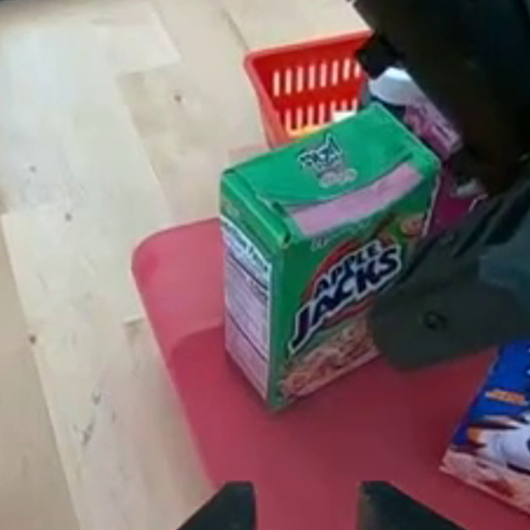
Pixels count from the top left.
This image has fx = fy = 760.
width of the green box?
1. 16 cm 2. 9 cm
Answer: 2
